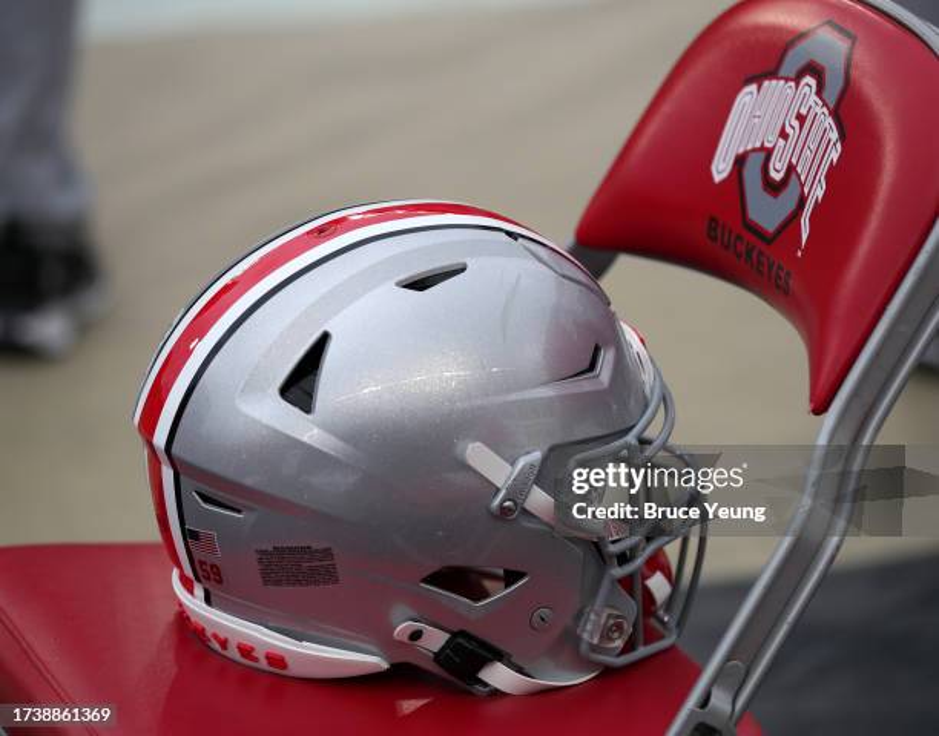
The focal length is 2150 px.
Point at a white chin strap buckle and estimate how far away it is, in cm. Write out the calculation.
Position in the image: (474, 660)
Opposite edges: (395, 629), (583, 681)
Apparent span = sqrt((583 - 395)^2 + (681 - 629)^2) = 195 px
Physical span: about 10.5 cm
Distance from the camera = focal length * physical span / apparent span = 2150 * 10.5 / 195 = 115.8 cm
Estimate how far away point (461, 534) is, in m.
1.12
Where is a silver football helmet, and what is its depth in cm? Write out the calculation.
Position in the image: (411, 454)
Opposite edges: (158, 353), (697, 574)
Apparent span = sqrt((697 - 158)^2 + (574 - 353)^2) = 583 px
Physical span: about 30.6 cm
Distance from the camera = focal length * physical span / apparent span = 2150 * 30.6 / 583 = 112.8 cm
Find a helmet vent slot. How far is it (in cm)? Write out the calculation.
Position in the image: (473, 581)
Opposite edges: (421, 581), (523, 581)
Apparent span = 523 - 421 = 102 px
Physical span: about 5.9 cm
Distance from the camera = focal length * physical span / apparent span = 2150 * 5.9 / 102 = 124.4 cm
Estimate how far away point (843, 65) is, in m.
1.15
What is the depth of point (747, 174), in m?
1.23
